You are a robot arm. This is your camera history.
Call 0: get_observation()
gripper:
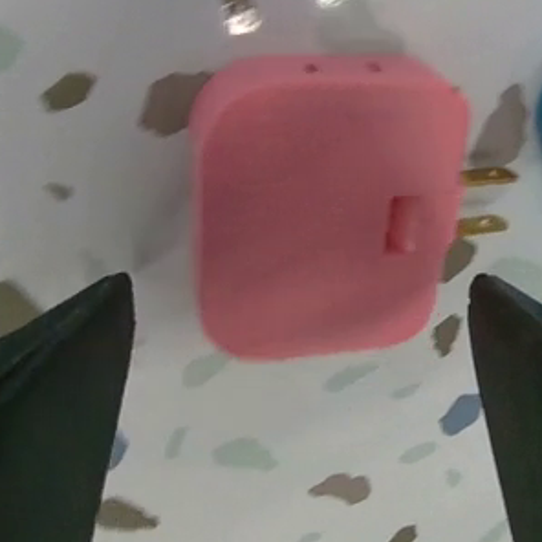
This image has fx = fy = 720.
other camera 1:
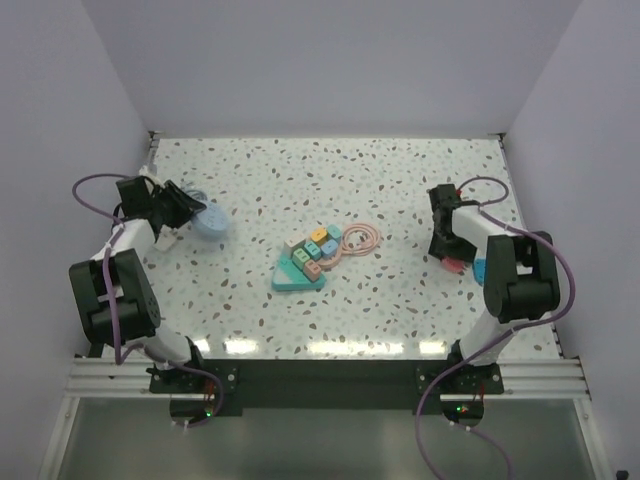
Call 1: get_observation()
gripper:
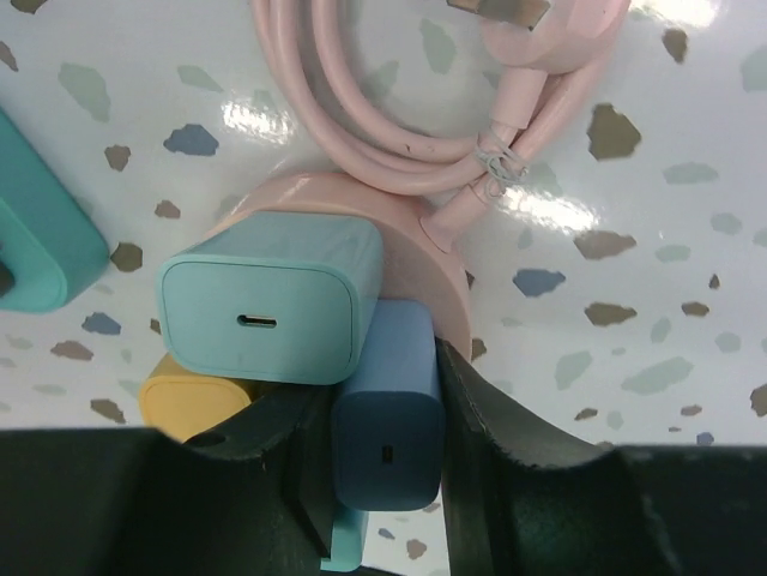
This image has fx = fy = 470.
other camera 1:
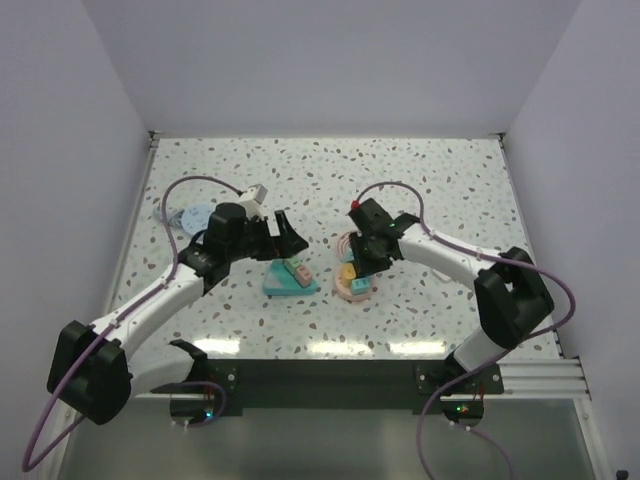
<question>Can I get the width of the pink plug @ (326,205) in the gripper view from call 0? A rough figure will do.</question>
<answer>6 centimetres</answer>
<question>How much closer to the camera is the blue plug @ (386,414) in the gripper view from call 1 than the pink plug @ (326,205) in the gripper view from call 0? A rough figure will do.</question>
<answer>4 centimetres</answer>
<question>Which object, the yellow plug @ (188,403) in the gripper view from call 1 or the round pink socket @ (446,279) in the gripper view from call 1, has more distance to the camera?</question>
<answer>The round pink socket</answer>
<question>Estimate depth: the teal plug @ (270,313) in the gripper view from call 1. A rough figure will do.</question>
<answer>10 centimetres</answer>
